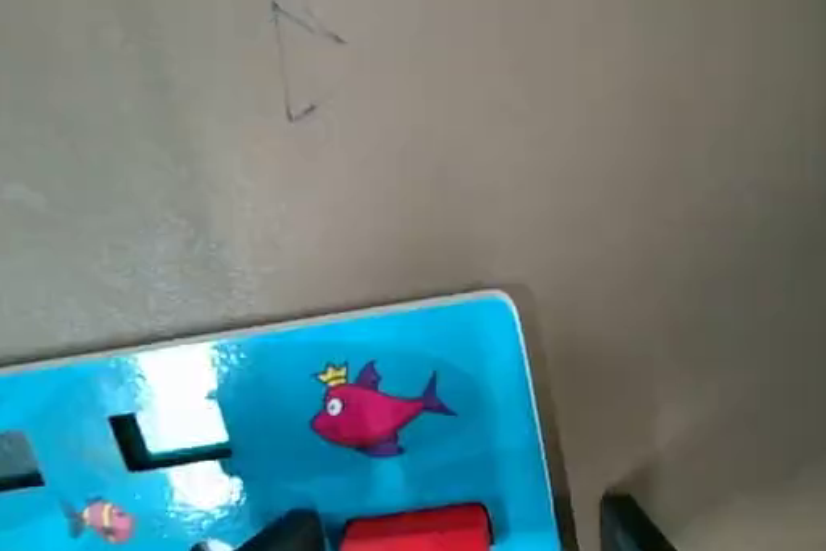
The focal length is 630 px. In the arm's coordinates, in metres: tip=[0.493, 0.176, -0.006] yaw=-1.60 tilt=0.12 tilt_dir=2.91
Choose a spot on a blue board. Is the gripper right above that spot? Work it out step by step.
Blue board: pixel (356, 355)
Spot straight below the gripper: (467, 501)
Offset right in the picture: about -0.021 m
Offset up in the picture: about 0.043 m
Picture right, in the arm's axes = (cos(yaw), sin(yaw)) = (cos(-1.60), sin(-1.60)) = (-0.029, -1.000)
Picture up, in the arm's axes = (-sin(yaw), cos(yaw)) = (1.000, -0.029)
Move = offset right * picture right + offset up * picture up = -0.021 * (-0.029, -1.000) + 0.043 * (1.000, -0.029) = (0.044, 0.020) m
Target = tip + move = (0.493, 0.176) + (0.044, 0.020) = (0.537, 0.196) m
Distance to move = sqrt(0.044^2 + 0.020^2) = 0.048 m
Lined up (within 0.02 m)? 0.048 >= 0.02, so no
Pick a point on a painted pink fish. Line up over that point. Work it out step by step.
Painted pink fish: pixel (369, 406)
Spot straight below the gripper: (467, 501)
Offset right in the picture: about -0.020 m
Offset up in the picture: about 0.031 m
Picture right, in the arm's axes = (cos(yaw), sin(yaw)) = (cos(-1.60), sin(-1.60)) = (-0.029, -1.000)
Picture up, in the arm's axes = (-sin(yaw), cos(yaw)) = (1.000, -0.029)
Move = offset right * picture right + offset up * picture up = -0.020 * (-0.029, -1.000) + 0.031 * (1.000, -0.029) = (0.032, 0.019) m
Target = tip + move = (0.493, 0.176) + (0.032, 0.019) = (0.525, 0.195) m
Distance to move = sqrt(0.032^2 + 0.019^2) = 0.037 m
Lined up already (within 0.02 m)? 0.037 >= 0.02, so no
